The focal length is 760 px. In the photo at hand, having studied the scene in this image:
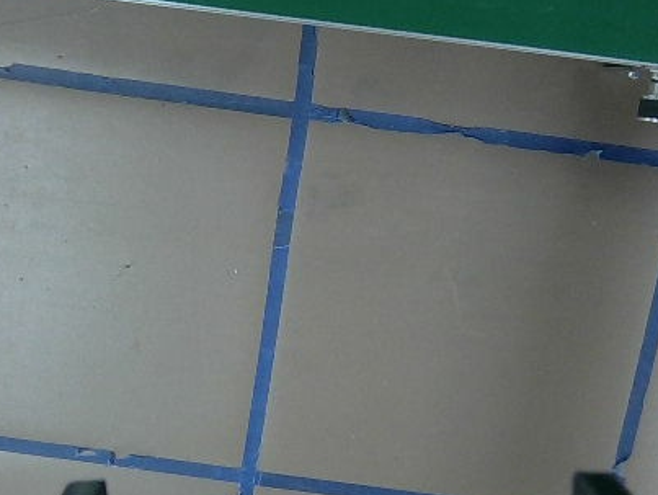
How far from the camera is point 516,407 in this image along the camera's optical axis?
1.643 feet

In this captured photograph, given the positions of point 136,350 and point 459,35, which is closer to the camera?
point 459,35

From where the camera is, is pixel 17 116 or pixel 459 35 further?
pixel 17 116

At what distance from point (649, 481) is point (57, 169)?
0.429 m

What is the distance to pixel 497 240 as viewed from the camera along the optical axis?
47.7 cm

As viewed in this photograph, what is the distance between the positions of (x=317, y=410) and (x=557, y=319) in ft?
0.533

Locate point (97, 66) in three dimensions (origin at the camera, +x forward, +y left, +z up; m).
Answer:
(0.443, 0.139, 0.108)

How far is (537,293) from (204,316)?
0.687 feet

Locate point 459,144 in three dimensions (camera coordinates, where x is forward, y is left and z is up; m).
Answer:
(0.464, -0.079, 0.062)

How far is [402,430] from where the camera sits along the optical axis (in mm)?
500

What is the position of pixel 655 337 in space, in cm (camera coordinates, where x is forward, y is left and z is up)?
(49.5, -20.5, -5.6)

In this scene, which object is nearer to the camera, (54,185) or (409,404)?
(54,185)

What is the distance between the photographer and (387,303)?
48.2 cm

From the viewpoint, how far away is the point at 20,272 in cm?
46.7

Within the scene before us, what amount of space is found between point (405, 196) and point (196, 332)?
15.7 centimetres

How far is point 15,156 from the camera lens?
0.452 m

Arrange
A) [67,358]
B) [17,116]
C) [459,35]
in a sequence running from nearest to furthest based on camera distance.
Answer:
[459,35] < [17,116] < [67,358]

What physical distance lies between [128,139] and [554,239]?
0.269 m

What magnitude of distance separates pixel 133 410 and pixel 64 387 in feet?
0.153

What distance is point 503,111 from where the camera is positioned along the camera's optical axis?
461mm

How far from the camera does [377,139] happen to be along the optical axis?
1.510ft

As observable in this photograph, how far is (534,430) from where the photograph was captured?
1.656 ft

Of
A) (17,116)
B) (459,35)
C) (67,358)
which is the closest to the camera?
(459,35)
